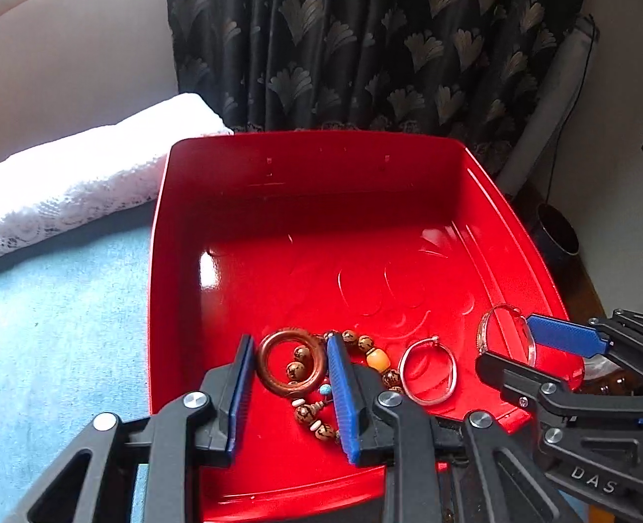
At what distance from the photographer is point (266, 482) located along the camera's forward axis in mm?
140

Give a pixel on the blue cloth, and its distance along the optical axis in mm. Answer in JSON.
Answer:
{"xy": [43, 346], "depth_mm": 147}

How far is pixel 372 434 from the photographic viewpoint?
7.2 cm

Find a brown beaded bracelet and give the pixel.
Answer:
(370, 353)

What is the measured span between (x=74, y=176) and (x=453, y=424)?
29.9cm

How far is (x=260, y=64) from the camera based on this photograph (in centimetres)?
61.1

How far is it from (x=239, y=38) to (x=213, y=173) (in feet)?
1.83

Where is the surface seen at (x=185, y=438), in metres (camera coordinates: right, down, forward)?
(-0.032, 0.043, 0.059)

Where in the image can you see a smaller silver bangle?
[428, 371]

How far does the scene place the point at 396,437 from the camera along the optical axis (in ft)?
0.22

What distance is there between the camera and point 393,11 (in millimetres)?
579

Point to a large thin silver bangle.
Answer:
(498, 317)

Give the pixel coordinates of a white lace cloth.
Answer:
(82, 177)

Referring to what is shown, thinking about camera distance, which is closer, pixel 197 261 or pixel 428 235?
pixel 197 261

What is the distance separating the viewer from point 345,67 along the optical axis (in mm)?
683

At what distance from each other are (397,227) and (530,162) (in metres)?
0.95

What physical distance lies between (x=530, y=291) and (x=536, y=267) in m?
0.02

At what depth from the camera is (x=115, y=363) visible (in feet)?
0.52

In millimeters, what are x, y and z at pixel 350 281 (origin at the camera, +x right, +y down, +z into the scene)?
(22, 15, 227)

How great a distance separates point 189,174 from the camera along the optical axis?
0.21m

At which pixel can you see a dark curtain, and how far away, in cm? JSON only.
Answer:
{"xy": [366, 23], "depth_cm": 58.4}

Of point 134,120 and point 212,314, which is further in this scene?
point 134,120

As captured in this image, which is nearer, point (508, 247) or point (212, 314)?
point (212, 314)
